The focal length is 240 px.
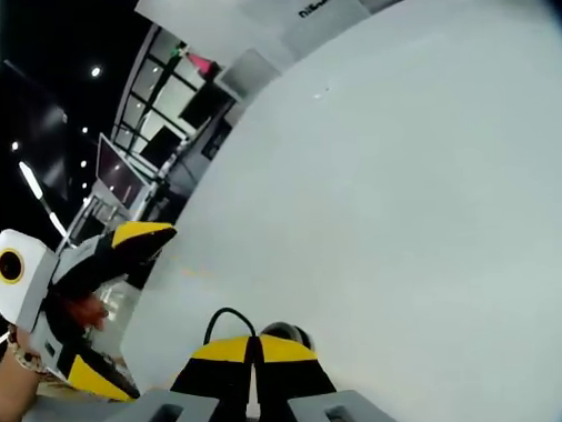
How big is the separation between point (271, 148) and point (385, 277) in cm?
33.9

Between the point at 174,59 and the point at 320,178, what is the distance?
3.696 m

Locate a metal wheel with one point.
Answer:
[285, 334]

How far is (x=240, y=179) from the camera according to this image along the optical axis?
1.453 feet

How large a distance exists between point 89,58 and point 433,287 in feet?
12.114

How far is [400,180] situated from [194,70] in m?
3.652

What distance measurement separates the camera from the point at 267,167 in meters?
0.385

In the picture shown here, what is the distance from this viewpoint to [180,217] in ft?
2.074

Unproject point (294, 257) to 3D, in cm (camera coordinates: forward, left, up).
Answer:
(21.0, -1.3, -4.2)

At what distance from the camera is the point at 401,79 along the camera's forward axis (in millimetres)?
253

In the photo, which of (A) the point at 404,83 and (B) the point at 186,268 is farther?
(B) the point at 186,268

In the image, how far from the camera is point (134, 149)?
4.183 meters

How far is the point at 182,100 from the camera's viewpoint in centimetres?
331.7

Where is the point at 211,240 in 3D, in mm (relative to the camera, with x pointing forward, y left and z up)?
(365, 112, -48)

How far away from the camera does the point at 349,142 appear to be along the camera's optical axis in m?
0.258

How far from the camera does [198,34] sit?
177.2cm

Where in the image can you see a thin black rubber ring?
[228, 323]

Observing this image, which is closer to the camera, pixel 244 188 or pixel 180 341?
pixel 180 341

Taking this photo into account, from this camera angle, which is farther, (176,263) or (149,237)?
(176,263)
